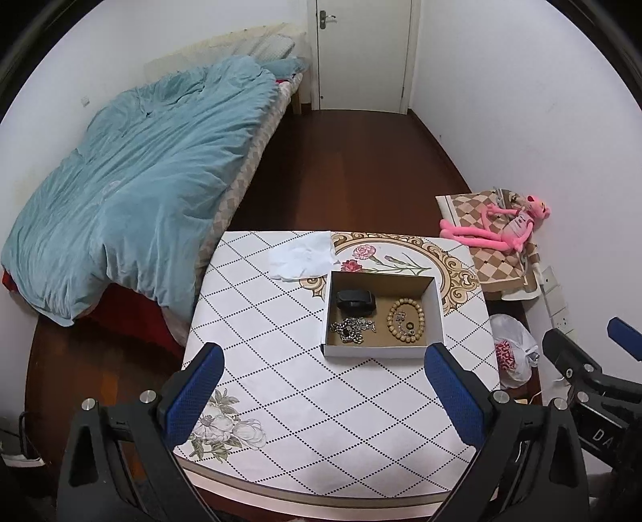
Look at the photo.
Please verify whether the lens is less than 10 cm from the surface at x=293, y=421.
No
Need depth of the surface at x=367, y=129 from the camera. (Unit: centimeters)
174.9
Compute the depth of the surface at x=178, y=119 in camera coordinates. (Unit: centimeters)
76.4
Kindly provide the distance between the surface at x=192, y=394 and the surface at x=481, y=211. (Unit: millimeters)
1098
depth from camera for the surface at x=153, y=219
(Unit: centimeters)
37.2
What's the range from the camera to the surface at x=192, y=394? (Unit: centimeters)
7.7
